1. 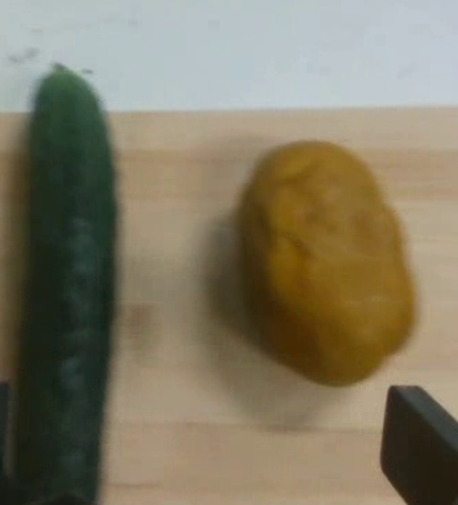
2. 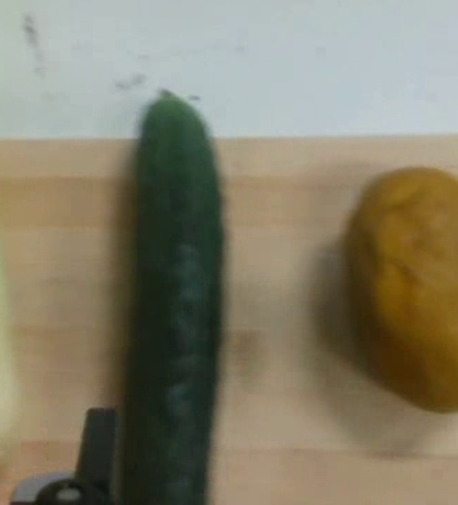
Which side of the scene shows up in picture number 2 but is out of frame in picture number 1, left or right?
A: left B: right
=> A: left
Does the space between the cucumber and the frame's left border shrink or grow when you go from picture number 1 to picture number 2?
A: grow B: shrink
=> A: grow
